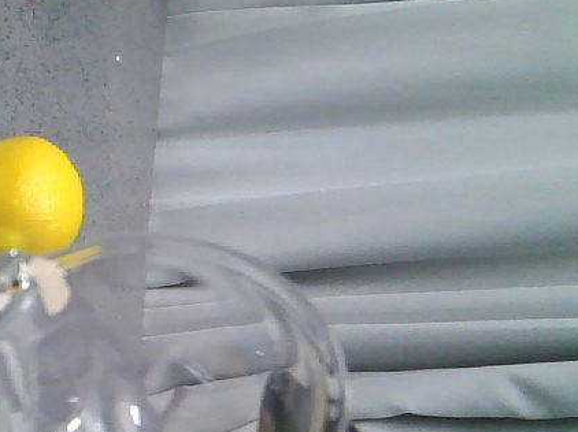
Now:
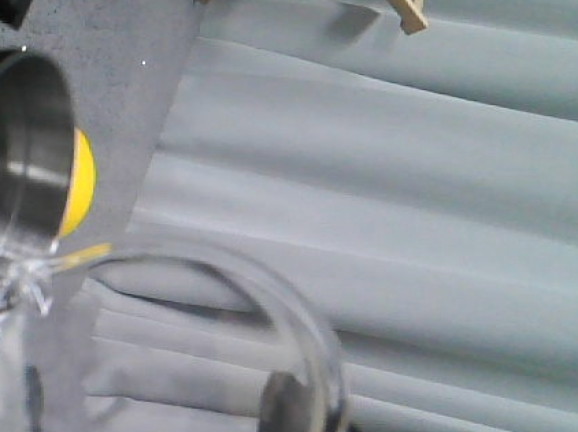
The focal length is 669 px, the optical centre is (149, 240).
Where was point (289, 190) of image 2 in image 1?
[298, 140]
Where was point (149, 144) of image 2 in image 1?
[149, 135]
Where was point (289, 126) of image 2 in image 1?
[280, 77]
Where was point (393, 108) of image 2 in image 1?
[380, 28]
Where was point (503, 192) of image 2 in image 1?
[515, 78]
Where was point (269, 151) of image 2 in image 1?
[267, 107]
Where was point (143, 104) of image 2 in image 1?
[129, 99]
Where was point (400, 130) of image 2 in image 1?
[392, 47]
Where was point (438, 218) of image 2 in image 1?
[456, 123]
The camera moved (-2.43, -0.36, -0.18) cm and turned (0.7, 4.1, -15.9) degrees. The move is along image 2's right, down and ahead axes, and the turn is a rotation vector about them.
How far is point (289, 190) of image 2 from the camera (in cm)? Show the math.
Same point in image 1: (298, 140)
Lens distortion: small
With the camera's turn undone = (298, 140) rotated by (-0.7, -4.1, 15.9) degrees = (269, 187)
Shift in x = 269 - 289 = -20 px
Pixels from centre = 269 - 149 = 120 px
Depth = (focal length × move right - pixels from centre × move ahead) / shift = (669 × (-2.43) - 120 × (-0.18)) / (-20) = (-1625.67 - (-21.6)) / (-20) = -1604.07 / (-20) = 80.2 cm
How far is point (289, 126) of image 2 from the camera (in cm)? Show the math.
Same point in image 1: (280, 77)
Lens distortion: small
With the camera's turn undone = (280, 77) rotated by (-0.7, -4.1, 15.9) degrees = (269, 123)
Shift in x = 269 - 289 = -20 px
Pixels from centre = 269 - 149 = 120 px
Depth = (focal length × move right - pixels from centre × move ahead) / shift = (669 × (-2.43) - 120 × (-0.18)) / (-20) = (-1625.67 - (-21.6)) / (-20) = -1604.07 / (-20) = 80.2 cm
